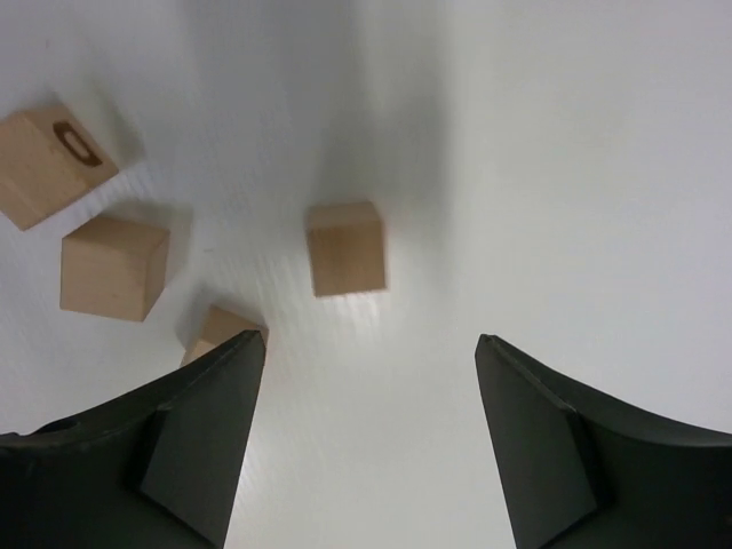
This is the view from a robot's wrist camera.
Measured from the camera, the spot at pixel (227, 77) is 16.9 cm away.
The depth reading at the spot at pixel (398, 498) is 27.6 cm.
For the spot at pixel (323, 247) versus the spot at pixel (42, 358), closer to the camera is the spot at pixel (323, 247).
